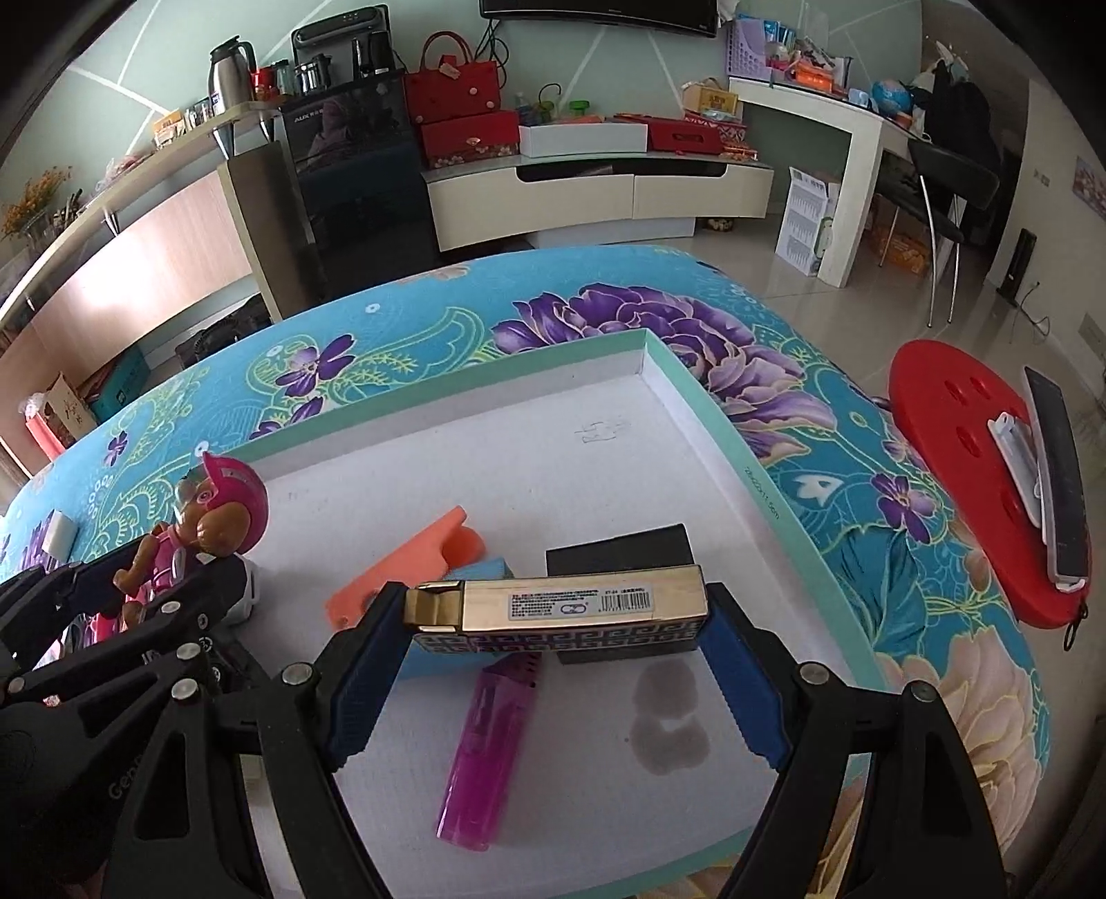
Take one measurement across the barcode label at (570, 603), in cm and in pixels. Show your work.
Actual span ≈ 3.6 cm
Endpoints: (509, 607), (652, 598)
Span in pixels = √((652 - 509)² + (607 - 598)²) = 143 px
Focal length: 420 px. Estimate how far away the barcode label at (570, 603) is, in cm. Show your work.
Depth = focal length · actual span / span in pixels = 420 · 3.6 / 143 = 10.6 cm
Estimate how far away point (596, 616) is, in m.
0.100
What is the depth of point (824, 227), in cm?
108.2
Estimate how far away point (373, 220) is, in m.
0.932
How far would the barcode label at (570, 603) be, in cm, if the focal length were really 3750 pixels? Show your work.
Depth = focal length · actual span / span in pixels = 3750 · 3.6 / 143 = 94.4 cm
